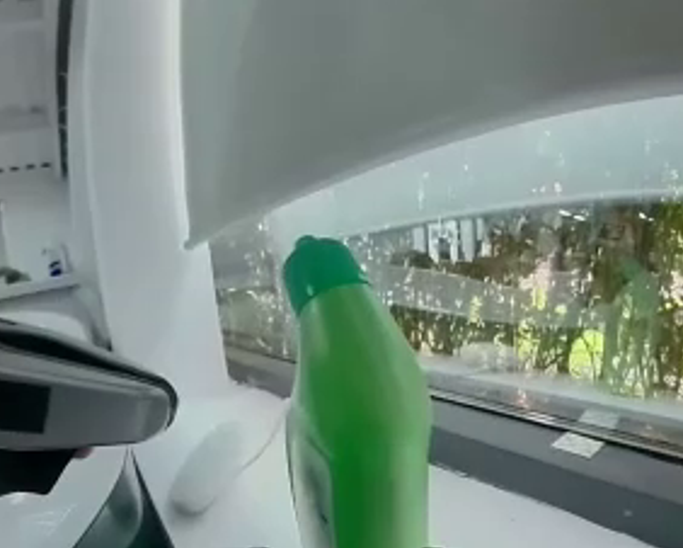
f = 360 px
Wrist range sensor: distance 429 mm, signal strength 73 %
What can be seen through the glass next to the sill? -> Leafy plants are outside, on the other side of the window.
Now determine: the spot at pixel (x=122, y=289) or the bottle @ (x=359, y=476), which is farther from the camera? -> the spot at pixel (x=122, y=289)
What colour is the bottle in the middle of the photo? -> The bottle is green, with a darker green cap.
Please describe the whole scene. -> A bottle stands in front of a window with a white sill, and a pale sheet or blind hangs over the upper part of the glass. Greenery shows outside, and part of a grey and black device reaches in from the left. Behind it on the left is a white room with a shelf.
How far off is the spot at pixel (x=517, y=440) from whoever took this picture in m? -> 0.324 m
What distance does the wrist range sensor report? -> 429 mm
